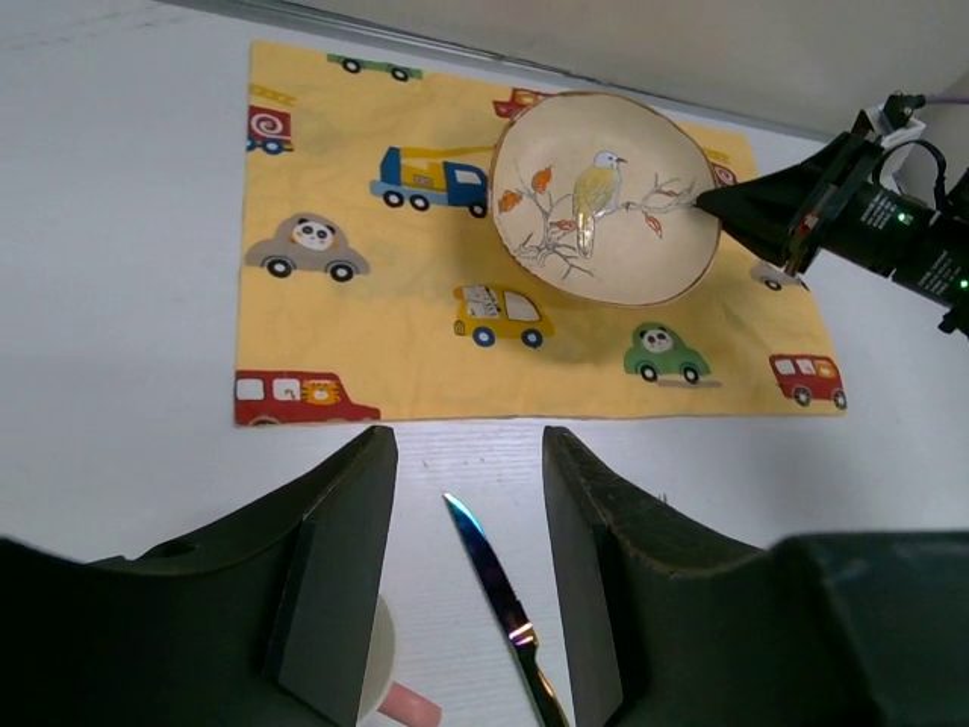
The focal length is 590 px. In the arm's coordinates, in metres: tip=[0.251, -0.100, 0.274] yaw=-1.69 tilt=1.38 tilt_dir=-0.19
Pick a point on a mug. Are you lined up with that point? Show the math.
Mug: pixel (388, 697)
Where the gripper would land, going straight down: (348, 583)
Offset right in the image ≈ 0.016 m
Offset up in the image ≈ -0.063 m
Image right, in the arm's axes = (cos(yaw), sin(yaw)) = (cos(-1.69), sin(-1.69)) = (-0.119, -0.993)
Image up, in the arm's axes = (-sin(yaw), cos(yaw)) = (0.993, -0.119)
Move = offset right × image right + offset up × image up = 0.016 × (-0.119, -0.993) + (-0.063) × (0.993, -0.119) = (-0.064, -0.008) m
Target = tip + move = (0.251, -0.100) + (-0.064, -0.008) = (0.187, -0.108) m
Length of the move = √((-0.064)² + (-0.008)²) = 0.064 m
Lined up (within 0.02 m)? 0.064 ≥ 0.02, so no
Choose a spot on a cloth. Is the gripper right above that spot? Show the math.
Cloth: pixel (388, 306)
Where the gripper would land, going straight down: (348, 583)
Offset right in the image ≈ 0.010 m
Offset up in the image ≈ 0.206 m
Image right, in the arm's axes = (cos(yaw), sin(yaw)) = (cos(-1.69), sin(-1.69)) = (-0.119, -0.993)
Image up, in the arm's axes = (-sin(yaw), cos(yaw)) = (0.993, -0.119)
Move = offset right × image right + offset up × image up = 0.010 × (-0.119, -0.993) + 0.206 × (0.993, -0.119) = (0.203, -0.034) m
Target = tip + move = (0.251, -0.100) + (0.203, -0.034) = (0.454, -0.134) m
Length of the move = √(0.203² + (-0.034)²) = 0.206 m
Lined up (within 0.02 m)? 0.206 ≥ 0.02, so no
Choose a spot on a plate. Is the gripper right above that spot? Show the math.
Plate: pixel (597, 177)
Where the gripper would land, going straight down: (348, 583)
Offset right in the image ≈ 0.163 m
Offset up in the image ≈ 0.318 m
Image right, in the arm's axes = (cos(yaw), sin(yaw)) = (cos(-1.69), sin(-1.69)) = (-0.119, -0.993)
Image up, in the arm's axes = (-sin(yaw), cos(yaw)) = (0.993, -0.119)
Move = offset right × image right + offset up × image up = 0.163 × (-0.119, -0.993) + 0.318 × (0.993, -0.119) = (0.296, -0.200) m
Target = tip + move = (0.251, -0.100) + (0.296, -0.200) = (0.547, -0.300) m
Length of the move = √(0.296² + (-0.200)²) = 0.357 m
Lined up (within 0.02 m)? 0.357 ≥ 0.02, so no
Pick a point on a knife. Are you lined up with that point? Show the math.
Knife: pixel (500, 591)
Where the gripper would land, going straight down: (348, 583)
Offset right in the image ≈ 0.101 m
Offset up in the image ≈ -0.001 m
Image right, in the arm's axes = (cos(yaw), sin(yaw)) = (cos(-1.69), sin(-1.69)) = (-0.119, -0.993)
Image up, in the arm's axes = (-sin(yaw), cos(yaw)) = (0.993, -0.119)
Move = offset right × image right + offset up × image up = 0.101 × (-0.119, -0.993) + (-0.001) × (0.993, -0.119) = (-0.013, -0.100) m
Target = tip + move = (0.251, -0.100) + (-0.013, -0.100) = (0.238, -0.200) m
Length of the move = √((-0.013)² + (-0.100)²) = 0.101 m
Lined up (within 0.02 m)? 0.101 ≥ 0.02, so no
